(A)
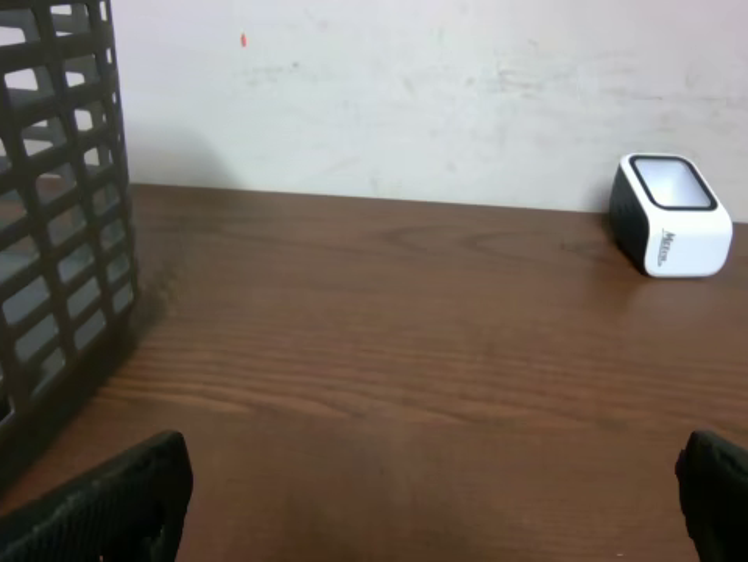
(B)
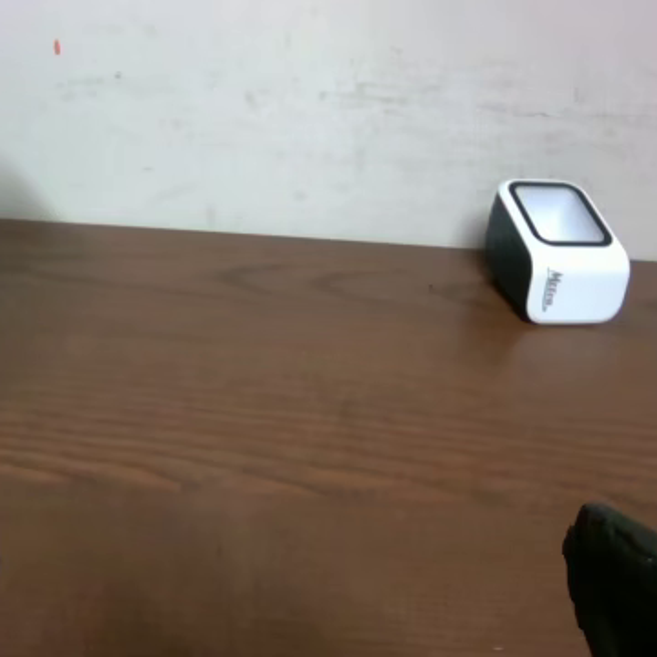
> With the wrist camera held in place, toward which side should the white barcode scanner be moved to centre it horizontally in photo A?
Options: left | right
left
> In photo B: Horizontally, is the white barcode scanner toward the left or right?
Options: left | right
right
